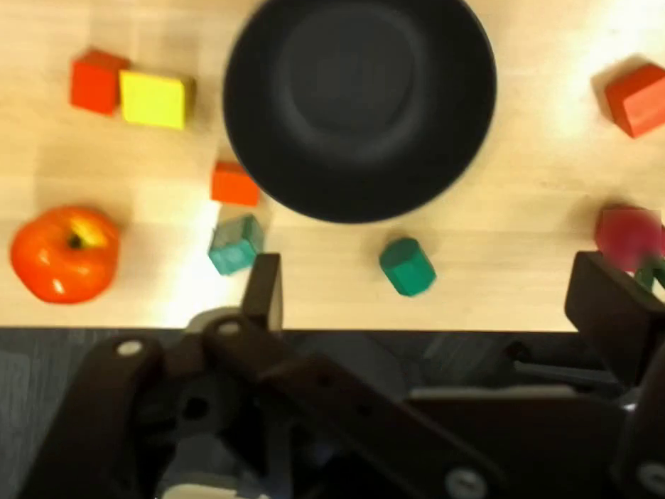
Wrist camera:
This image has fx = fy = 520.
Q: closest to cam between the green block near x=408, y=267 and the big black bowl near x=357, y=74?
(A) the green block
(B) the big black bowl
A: B
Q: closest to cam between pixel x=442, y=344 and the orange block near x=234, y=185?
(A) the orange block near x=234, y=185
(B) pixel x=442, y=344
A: A
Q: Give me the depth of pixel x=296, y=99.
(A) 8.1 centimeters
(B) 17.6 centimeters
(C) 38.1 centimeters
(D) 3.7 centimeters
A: C
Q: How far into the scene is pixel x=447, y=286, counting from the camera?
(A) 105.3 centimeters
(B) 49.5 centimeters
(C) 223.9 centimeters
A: B
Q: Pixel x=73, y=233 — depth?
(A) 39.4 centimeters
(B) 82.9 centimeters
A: A
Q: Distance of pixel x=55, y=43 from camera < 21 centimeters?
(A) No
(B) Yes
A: A
